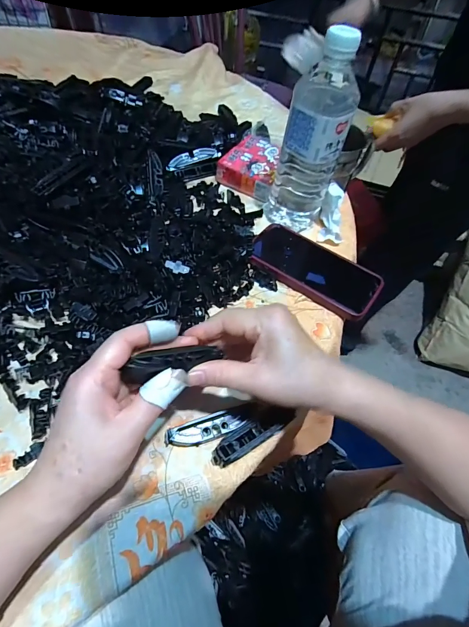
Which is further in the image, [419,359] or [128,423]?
[419,359]

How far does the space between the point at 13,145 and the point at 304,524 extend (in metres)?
0.936

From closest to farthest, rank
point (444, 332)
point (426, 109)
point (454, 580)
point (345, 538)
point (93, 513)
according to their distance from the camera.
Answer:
point (93, 513), point (454, 580), point (345, 538), point (426, 109), point (444, 332)

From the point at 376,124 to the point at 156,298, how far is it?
527 mm

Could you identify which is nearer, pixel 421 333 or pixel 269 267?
pixel 269 267

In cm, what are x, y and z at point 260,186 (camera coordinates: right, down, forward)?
(3.6, -18.0, 48.2)

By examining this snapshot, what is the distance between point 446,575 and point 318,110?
1.440 ft

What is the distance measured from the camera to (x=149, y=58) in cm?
77.9

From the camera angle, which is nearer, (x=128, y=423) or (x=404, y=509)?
(x=128, y=423)

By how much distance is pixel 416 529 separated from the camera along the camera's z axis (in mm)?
306

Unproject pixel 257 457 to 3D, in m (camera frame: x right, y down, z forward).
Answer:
(0.019, 0.121, 0.286)

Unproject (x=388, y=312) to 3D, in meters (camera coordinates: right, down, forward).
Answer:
(0.695, -0.003, 1.535)

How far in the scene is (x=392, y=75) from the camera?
2.139 metres

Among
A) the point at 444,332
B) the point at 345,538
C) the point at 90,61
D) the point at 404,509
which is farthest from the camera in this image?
the point at 444,332

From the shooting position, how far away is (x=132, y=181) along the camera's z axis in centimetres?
43.2

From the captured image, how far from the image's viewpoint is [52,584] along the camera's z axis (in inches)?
8.85

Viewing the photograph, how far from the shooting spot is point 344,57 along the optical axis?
0.325m

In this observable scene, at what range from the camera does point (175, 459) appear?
0.909 ft

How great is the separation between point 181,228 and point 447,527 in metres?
0.403

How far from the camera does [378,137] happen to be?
0.603 m

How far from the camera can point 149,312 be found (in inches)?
13.17

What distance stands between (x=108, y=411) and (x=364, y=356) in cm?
126.7

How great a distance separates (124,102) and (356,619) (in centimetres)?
75.3
